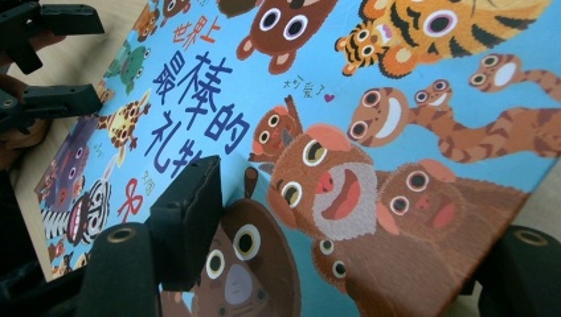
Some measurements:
Out of point x=78, y=159 and point x=200, y=288, closest to the camera is point x=200, y=288.
Out of point x=73, y=98 and point x=229, y=68, closest to the camera is point x=229, y=68.
Out of point x=39, y=153 and point x=438, y=25, closest to the camera is point x=438, y=25.
The camera is separated from point x=516, y=75 by 7.5 centimeters.
The estimated distance from point x=516, y=75 to point x=78, y=159 is 26.2 centimeters.
